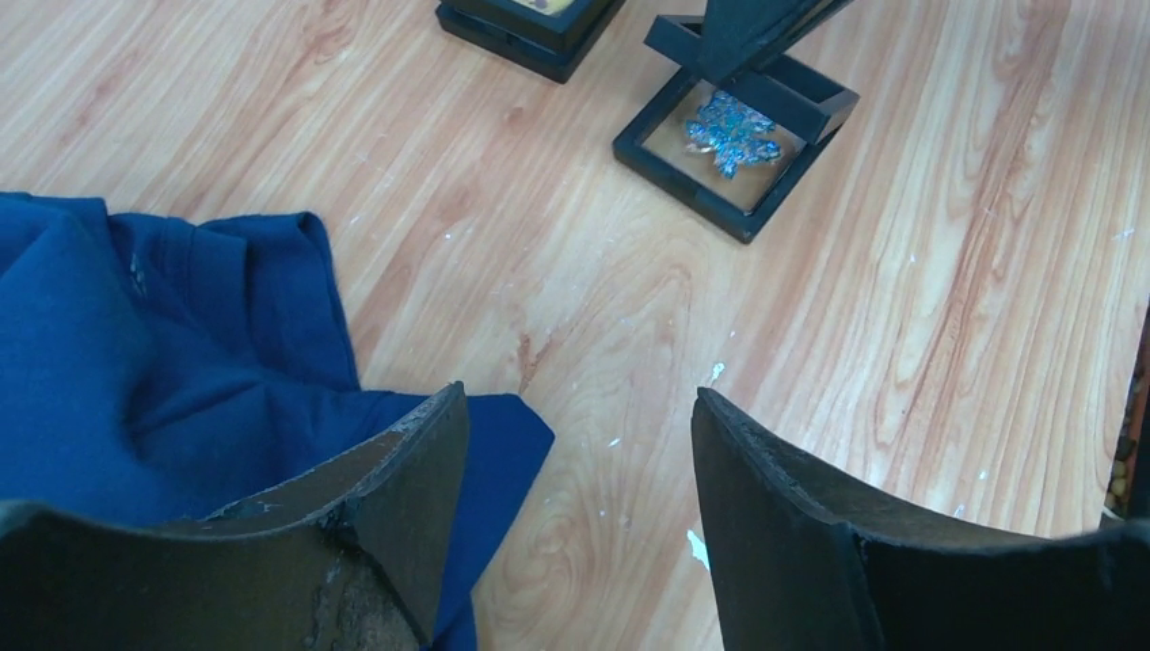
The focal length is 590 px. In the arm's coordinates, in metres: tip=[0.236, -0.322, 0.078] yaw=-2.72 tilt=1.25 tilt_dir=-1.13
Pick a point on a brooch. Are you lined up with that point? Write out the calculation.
Brooch: pixel (728, 128)
Spot straight below the gripper: (593, 443)
Error right in the image ≈ 0.058 m
Error up in the image ≈ 0.131 m
Image right, in the arm's axes = (cos(yaw), sin(yaw)) = (cos(-2.72), sin(-2.72)) = (-0.912, -0.409)
Image up, in the arm's axes = (-sin(yaw), cos(yaw)) = (0.409, -0.912)
Move = error right * image right + error up * image up = 0.058 * (-0.912, -0.409) + 0.131 * (0.409, -0.912) = (0.001, -0.143) m
New position = tip + move = (0.236, -0.322) + (0.001, -0.143) = (0.237, -0.465) m
Length of the move = sqrt(0.001^2 + (-0.143)^2) = 0.143 m
Lined up (within 0.02 m)? 0.143 >= 0.02, so no
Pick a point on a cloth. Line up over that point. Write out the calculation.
Cloth: pixel (181, 393)
Spot straight below the gripper: (593, 443)
Error right in the image ≈ -0.107 m
Error up in the image ≈ 0.002 m
Image right, in the arm's axes = (cos(yaw), sin(yaw)) = (cos(-2.72), sin(-2.72)) = (-0.912, -0.409)
Image up, in the arm's axes = (-sin(yaw), cos(yaw)) = (0.409, -0.912)
Move = error right * image right + error up * image up = -0.107 * (-0.912, -0.409) + 0.002 * (0.409, -0.912) = (0.098, 0.042) m
New position = tip + move = (0.236, -0.322) + (0.098, 0.042) = (0.334, -0.280) m
Length of the move = sqrt(0.098^2 + 0.042^2) = 0.107 m
Lined up to begin with (within 0.02 m)? 0.107 >= 0.02, so no
